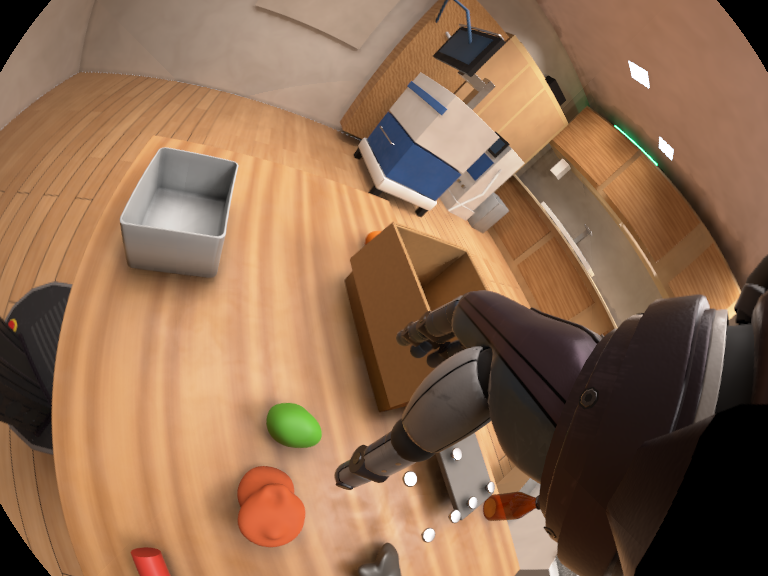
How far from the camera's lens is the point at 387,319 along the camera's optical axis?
12.73 inches

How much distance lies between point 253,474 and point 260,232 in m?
0.339

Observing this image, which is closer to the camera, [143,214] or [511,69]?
[143,214]

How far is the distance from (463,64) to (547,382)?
91.20 inches

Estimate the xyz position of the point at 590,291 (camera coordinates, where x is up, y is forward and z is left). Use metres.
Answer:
(-0.046, 2.729, -2.690)

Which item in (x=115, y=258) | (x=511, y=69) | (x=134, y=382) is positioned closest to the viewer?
(x=134, y=382)

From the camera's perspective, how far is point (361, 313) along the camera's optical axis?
0.390 m

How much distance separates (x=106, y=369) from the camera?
15.4 centimetres

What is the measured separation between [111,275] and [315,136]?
8.884ft

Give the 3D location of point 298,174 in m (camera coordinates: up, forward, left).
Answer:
(0.252, 0.532, 0.190)

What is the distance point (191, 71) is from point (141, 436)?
10.594 feet

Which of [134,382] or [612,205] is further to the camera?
[612,205]

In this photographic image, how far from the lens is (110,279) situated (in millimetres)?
196

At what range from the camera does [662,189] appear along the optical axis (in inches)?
73.00

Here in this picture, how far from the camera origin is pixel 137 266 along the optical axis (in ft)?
0.727

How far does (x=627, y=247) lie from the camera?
2752 mm

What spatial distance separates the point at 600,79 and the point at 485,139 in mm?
2604

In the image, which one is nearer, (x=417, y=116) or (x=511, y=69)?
(x=417, y=116)

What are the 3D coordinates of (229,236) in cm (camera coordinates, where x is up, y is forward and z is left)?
(7.6, 34.3, 22.9)

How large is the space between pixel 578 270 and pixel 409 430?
3830mm

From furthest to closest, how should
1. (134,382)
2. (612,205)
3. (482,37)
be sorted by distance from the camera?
1. (612,205)
2. (482,37)
3. (134,382)

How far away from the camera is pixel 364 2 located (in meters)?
1.484

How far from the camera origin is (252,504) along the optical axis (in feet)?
0.518
